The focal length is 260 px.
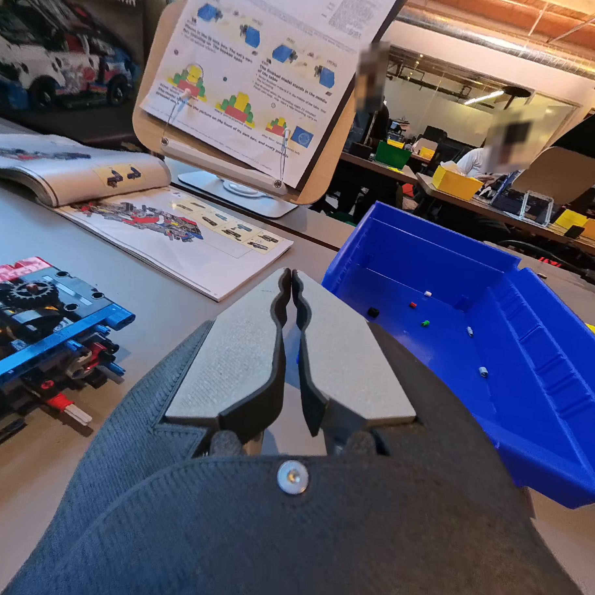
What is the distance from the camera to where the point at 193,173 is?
56.2 cm

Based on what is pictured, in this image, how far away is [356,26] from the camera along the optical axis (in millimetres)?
421

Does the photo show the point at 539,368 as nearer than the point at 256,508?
No

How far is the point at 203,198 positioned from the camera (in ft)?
1.577

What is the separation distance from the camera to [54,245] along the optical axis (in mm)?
263

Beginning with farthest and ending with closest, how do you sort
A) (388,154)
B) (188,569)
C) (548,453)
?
(388,154) → (548,453) → (188,569)

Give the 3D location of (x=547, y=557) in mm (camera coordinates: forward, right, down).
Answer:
(45, 41, 43)

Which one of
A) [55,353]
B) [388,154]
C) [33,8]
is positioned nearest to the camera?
[55,353]

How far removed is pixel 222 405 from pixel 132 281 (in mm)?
244

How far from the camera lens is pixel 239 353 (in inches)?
3.22

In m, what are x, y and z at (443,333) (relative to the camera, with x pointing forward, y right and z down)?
(0.347, 0.189, 0.046)

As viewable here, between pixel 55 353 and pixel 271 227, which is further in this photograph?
pixel 271 227

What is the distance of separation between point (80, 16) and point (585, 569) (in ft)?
2.806

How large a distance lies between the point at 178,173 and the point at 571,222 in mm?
2245

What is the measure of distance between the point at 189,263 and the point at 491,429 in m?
0.311

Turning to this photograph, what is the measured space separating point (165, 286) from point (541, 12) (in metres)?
7.400

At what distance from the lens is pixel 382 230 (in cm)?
40.4

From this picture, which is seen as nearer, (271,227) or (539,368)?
(539,368)

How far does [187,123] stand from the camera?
0.417m

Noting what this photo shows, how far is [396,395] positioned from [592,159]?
193.5 cm

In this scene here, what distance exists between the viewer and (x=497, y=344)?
31.0 centimetres

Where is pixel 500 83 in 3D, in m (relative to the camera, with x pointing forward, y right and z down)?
(5.045, 3.815, -4.061)

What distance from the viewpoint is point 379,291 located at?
0.388 m
